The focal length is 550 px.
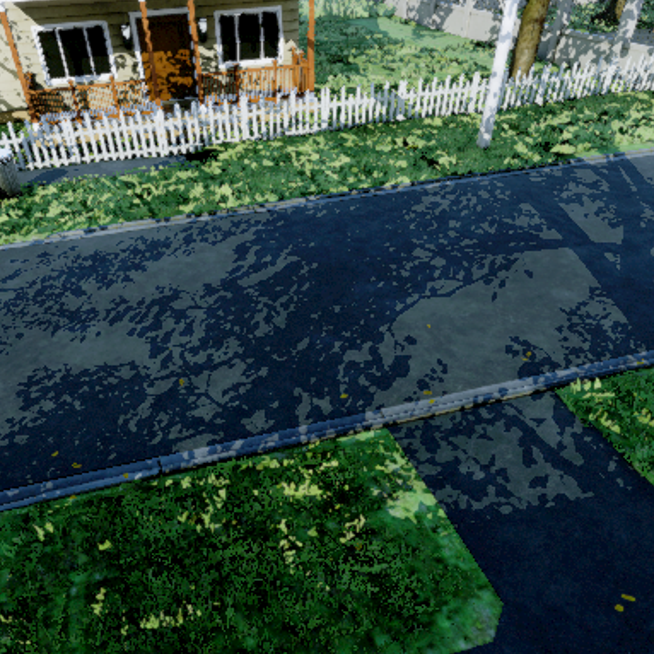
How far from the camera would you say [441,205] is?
1234cm

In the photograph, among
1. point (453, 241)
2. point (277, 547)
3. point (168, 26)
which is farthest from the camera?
point (168, 26)

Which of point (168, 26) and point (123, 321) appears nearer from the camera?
point (123, 321)

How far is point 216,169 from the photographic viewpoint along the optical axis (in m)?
13.6

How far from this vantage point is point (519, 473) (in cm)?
601

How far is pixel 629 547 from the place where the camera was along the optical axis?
5.22 metres

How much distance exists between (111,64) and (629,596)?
17.7 m

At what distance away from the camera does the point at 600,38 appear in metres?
21.5

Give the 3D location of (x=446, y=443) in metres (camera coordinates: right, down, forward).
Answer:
(1.38, 1.39, 6.42)

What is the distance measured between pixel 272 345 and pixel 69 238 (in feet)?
18.8

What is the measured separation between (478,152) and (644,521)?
10917 millimetres

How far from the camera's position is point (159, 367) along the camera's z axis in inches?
295

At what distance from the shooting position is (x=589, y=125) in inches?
662

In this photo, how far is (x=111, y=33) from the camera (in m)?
16.1

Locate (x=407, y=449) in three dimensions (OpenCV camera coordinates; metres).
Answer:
(0.91, 1.45, 6.32)

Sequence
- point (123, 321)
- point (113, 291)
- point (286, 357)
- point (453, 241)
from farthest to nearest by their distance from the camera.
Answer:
point (453, 241), point (113, 291), point (123, 321), point (286, 357)

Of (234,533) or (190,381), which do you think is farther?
(190,381)

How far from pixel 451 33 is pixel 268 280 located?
25091 mm

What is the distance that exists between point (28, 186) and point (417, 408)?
1104 centimetres

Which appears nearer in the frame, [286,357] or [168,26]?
[286,357]

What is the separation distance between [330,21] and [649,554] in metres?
33.7

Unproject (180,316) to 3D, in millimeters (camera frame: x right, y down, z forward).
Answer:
(-2352, -127, 8595)

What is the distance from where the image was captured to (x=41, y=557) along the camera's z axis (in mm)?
4881
